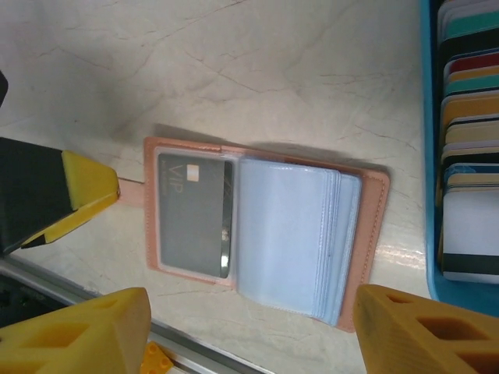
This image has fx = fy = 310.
**in terms of distance from the camera, is the grey credit card marked VIP at pixel <195, 188> farther or closer than the blue tray at pixel <475, 296>?**
farther

**The blue tray at pixel <475, 296> is the goal: which vertical direction on screen gets the grey credit card marked VIP at pixel <195, 188> there?**
down

**If the goal is to move the gripper away from the blue tray at pixel <475, 296>, is the correct sideways direction left or right?**
left

**The blue tray at pixel <475, 296> is the destination. Which way should the grey credit card marked VIP at pixel <195, 188> be pushed: left or right?**
right

